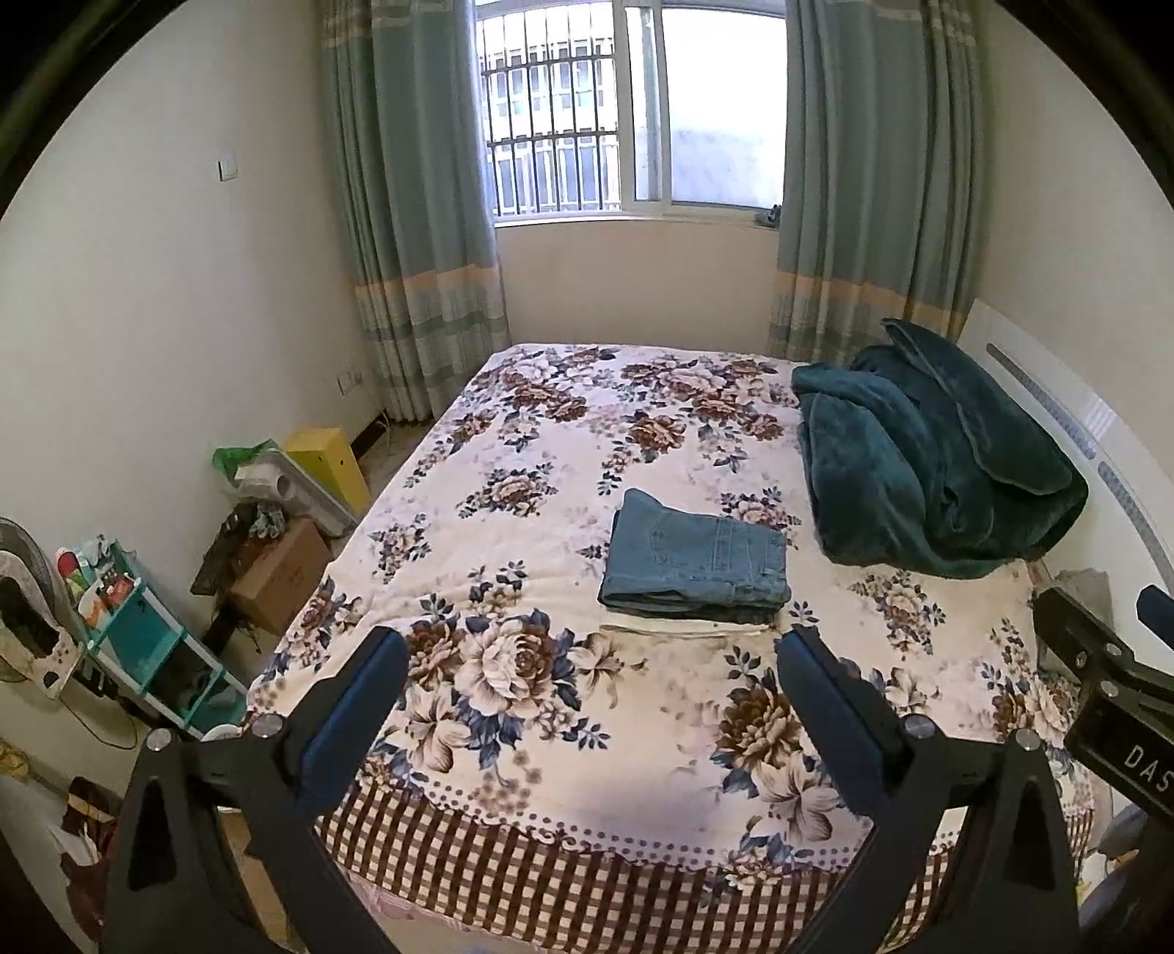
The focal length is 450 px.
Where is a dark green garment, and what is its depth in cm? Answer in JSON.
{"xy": [674, 564], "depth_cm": 70.1}
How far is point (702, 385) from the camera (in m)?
1.348
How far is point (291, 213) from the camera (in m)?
1.254
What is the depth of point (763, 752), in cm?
55.3
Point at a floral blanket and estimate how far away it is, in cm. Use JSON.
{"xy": [569, 783], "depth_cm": 53.5}
